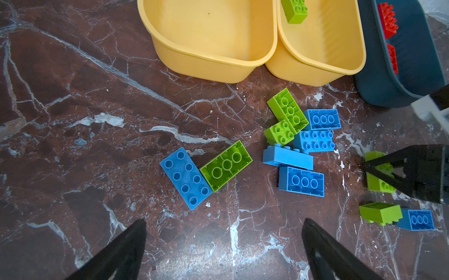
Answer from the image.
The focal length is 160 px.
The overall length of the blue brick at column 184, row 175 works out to 6cm.
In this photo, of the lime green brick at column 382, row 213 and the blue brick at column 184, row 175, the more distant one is the lime green brick.
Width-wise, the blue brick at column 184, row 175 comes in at 3cm.
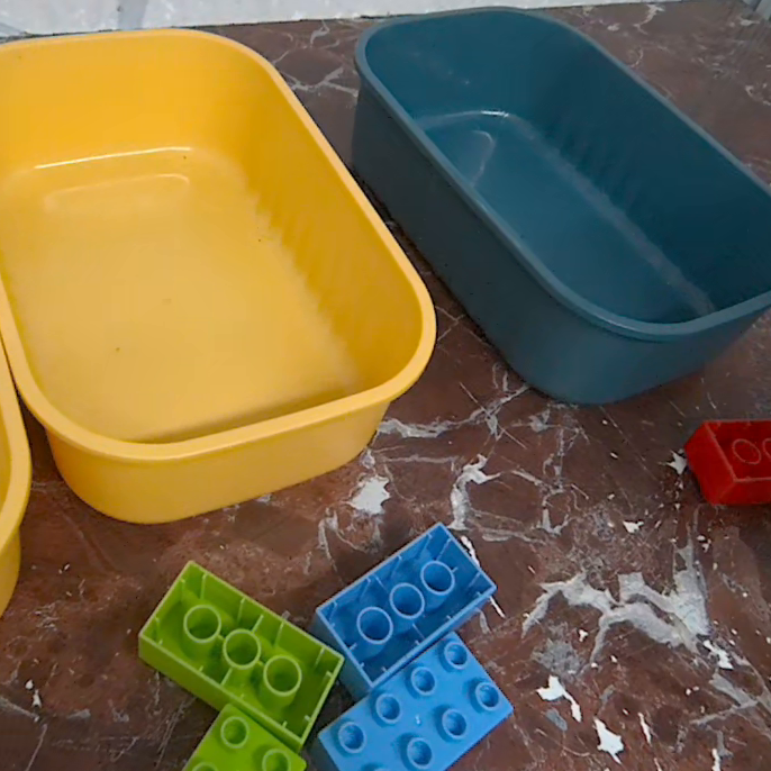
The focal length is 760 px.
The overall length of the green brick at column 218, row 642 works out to 7cm.
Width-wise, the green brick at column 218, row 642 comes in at 4cm.
